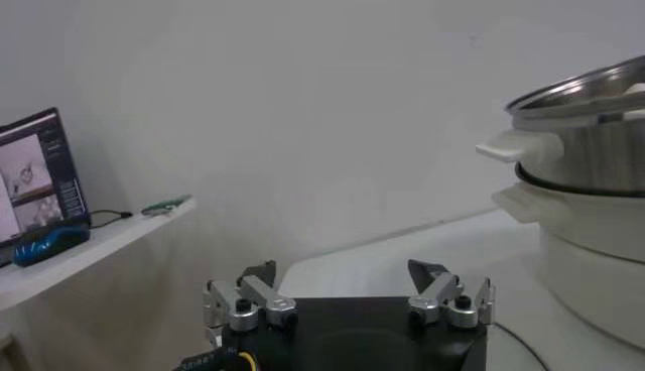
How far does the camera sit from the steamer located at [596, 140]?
About 24.3cm.
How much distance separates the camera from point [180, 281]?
About 81.7cm.
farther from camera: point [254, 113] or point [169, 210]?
Point [254, 113].
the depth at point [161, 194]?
About 77.1cm.
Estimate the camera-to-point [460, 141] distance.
About 63.7cm.
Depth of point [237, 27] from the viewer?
About 66.1cm.
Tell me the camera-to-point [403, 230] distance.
About 69.2cm.
